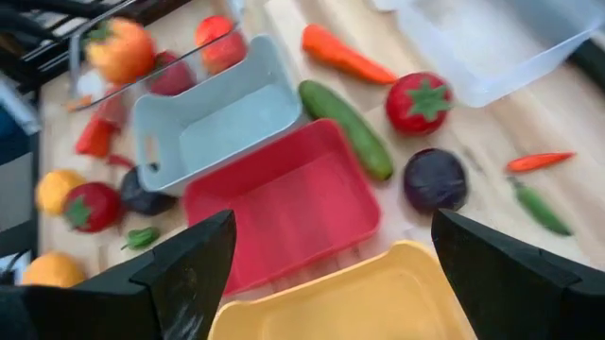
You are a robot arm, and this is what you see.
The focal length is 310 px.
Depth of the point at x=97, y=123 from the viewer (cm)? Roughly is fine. About 47 centimeters.
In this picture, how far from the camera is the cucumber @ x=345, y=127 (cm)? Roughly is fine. It's 33 centimeters away.
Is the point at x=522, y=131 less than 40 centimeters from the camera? yes
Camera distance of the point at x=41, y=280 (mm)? That's 366 millimeters.
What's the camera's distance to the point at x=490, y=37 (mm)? About 369 millimeters from the camera.
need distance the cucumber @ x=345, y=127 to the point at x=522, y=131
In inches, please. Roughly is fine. roughly 7 inches
